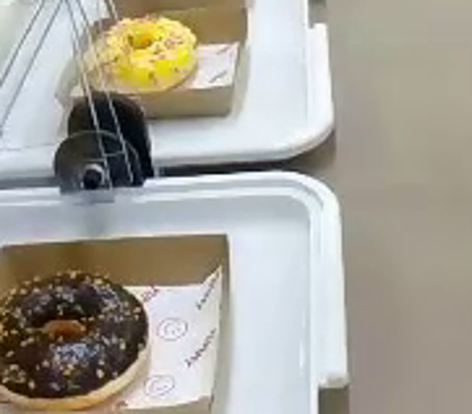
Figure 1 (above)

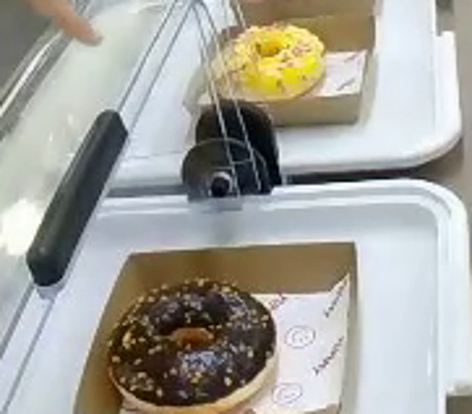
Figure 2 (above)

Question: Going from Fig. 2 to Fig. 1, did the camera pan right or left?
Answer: right

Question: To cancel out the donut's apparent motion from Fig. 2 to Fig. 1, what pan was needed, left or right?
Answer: left

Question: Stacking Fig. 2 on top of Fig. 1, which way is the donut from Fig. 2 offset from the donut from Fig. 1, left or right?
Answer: right

